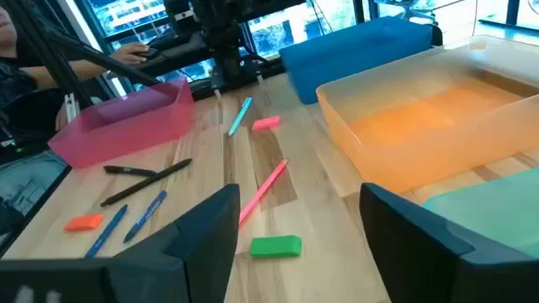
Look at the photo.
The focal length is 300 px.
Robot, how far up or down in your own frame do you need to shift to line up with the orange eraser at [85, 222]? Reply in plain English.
Looking through the wrist camera, the vertical separation between the gripper's forward line and the orange eraser at [85, 222] is 18.8 cm down.
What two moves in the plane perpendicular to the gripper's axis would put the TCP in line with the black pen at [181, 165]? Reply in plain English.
The alignment correction needed for the black pen at [181, 165] in the gripper's frame is 16.0 cm left and 14.3 cm down.
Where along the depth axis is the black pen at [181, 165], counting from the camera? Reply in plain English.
The black pen at [181, 165] lies at roughly 47.4 cm from the camera.
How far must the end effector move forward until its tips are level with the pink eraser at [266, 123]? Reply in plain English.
The approach depth from the fingertips to the pink eraser at [266, 123] is about 40.2 cm.
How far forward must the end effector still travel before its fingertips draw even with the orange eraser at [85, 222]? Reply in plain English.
The gripper's remaining advance to be level with the orange eraser at [85, 222] is 24.5 cm.
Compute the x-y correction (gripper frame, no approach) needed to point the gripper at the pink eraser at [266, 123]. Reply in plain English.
In the tool frame, pointing the fingers straight at the pink eraser at [266, 123] calls for a shift of 2.8 cm left and 9.4 cm down.
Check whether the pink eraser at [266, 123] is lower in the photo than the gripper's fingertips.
No.
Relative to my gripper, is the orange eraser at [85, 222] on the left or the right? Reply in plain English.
Relative to the gripper, the orange eraser at [85, 222] is on the left.
